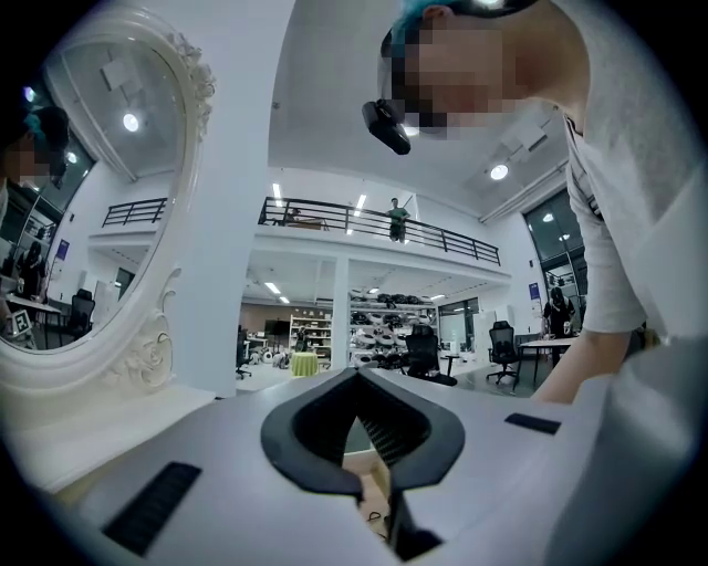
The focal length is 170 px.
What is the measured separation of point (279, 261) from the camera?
3151mm

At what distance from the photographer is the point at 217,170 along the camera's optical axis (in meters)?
0.417

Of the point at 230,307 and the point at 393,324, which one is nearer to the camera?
the point at 230,307

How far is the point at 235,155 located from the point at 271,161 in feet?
13.561

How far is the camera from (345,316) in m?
2.870

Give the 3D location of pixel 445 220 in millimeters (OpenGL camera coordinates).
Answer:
(2495, 1838, -4070)

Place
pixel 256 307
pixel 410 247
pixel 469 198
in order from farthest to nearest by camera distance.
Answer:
pixel 256 307 → pixel 469 198 → pixel 410 247

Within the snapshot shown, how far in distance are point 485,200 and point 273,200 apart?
577.5cm

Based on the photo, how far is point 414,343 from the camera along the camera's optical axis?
7.979 feet

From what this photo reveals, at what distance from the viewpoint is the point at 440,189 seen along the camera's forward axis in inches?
151.80

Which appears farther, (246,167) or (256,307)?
(256,307)

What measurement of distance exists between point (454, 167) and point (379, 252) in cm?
304.9

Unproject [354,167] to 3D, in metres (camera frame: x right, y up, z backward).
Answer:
(0.002, 2.905, -3.520)

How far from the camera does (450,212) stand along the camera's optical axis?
13.776 ft

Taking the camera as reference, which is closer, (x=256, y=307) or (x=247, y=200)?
(x=247, y=200)

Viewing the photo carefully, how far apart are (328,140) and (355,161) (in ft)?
2.621

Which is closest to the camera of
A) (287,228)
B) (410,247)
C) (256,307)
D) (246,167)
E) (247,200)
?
(246,167)

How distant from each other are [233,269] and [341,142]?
384.1 centimetres

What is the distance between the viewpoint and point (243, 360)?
3534mm

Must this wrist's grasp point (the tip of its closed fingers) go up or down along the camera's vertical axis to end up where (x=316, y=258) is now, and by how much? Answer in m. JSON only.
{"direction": "up", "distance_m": 0.588}

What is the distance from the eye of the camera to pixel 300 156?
3261 millimetres

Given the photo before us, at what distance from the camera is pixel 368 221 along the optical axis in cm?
362.1

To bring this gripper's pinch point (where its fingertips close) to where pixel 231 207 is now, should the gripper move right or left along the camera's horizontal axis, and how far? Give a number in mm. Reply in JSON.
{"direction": "left", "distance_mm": 564}

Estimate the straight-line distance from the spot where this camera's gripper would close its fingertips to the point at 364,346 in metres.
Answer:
3.181

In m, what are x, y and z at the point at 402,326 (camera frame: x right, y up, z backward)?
(0.980, -0.817, -3.304)

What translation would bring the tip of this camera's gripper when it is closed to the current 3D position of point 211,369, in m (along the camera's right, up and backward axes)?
(-0.603, -0.293, -0.416)

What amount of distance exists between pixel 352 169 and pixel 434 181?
7.018 ft
